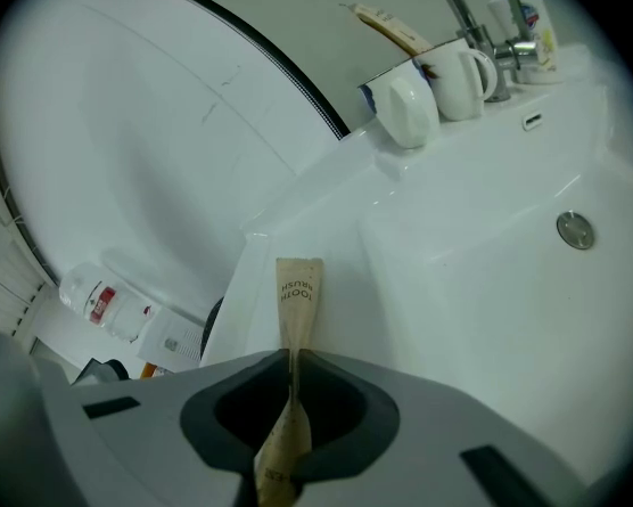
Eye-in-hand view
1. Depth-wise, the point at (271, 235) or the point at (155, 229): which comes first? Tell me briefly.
The point at (271, 235), by the look of it.
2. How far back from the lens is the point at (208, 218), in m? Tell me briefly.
Approximately 0.352 metres.
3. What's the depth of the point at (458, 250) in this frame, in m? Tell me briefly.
Close to 0.182 metres.
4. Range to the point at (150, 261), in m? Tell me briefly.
Estimated at 0.472 metres.
